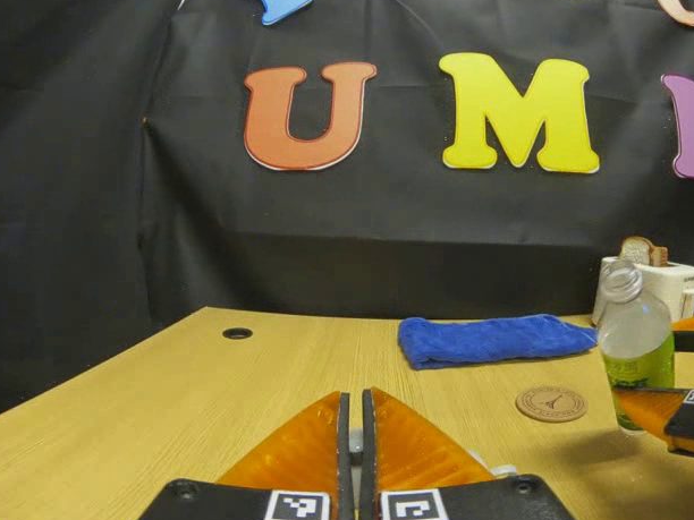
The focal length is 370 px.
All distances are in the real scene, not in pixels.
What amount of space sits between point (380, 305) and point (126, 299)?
599 millimetres

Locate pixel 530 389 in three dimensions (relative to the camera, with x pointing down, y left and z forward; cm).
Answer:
(18.6, -22.6, 38.0)

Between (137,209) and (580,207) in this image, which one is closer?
(580,207)

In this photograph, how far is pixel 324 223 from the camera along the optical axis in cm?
71.3

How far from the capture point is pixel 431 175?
0.665 m

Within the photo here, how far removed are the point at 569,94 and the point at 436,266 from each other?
513mm

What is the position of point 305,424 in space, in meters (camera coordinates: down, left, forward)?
(0.069, 0.015, 0.119)

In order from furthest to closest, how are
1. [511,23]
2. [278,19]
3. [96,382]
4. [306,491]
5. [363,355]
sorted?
[278,19], [511,23], [363,355], [96,382], [306,491]

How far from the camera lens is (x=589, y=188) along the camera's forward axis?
0.591 meters

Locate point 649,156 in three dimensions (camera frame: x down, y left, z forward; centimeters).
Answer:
(-24.1, -65.5, 53.9)

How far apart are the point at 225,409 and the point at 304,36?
0.897 m

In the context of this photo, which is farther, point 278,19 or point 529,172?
point 278,19

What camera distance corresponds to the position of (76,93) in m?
0.559

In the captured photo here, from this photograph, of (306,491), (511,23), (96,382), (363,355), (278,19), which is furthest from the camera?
(278,19)

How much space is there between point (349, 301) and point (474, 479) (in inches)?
25.26

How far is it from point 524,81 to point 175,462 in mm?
887

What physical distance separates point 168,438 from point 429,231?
57.4 cm

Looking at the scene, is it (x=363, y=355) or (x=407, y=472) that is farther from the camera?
(x=363, y=355)

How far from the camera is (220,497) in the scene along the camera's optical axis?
66 mm

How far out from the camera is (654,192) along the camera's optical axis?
0.546 m

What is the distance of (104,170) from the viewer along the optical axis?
0.673 meters

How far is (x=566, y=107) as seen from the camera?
1.900 feet

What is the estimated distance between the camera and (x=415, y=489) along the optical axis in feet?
0.238
